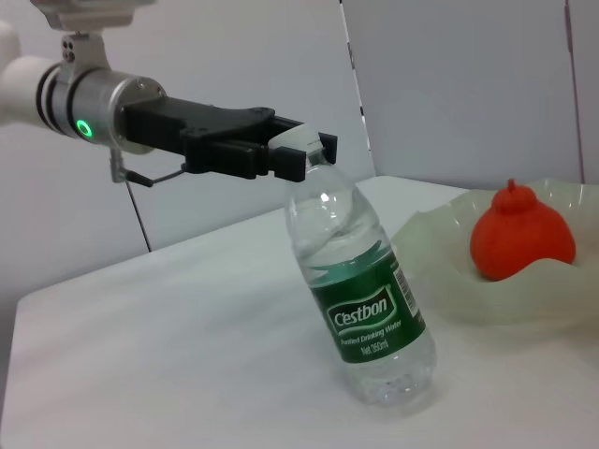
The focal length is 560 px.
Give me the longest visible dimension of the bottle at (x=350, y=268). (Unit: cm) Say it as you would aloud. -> Nineteen centimetres.
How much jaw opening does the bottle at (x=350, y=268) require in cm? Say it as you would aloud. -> Six centimetres.
